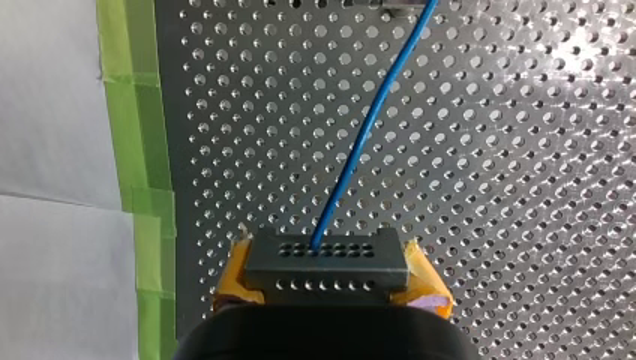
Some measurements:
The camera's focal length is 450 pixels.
Measured from the camera, pixel (141, 195) is 417 mm away.
The green tape located at (137, 113) and pixel (296, 125) are 139 mm apart.
Pixel (15, 246) sits 461 mm from the camera.
The green tape located at (137, 113) sits 391 mm from the camera.
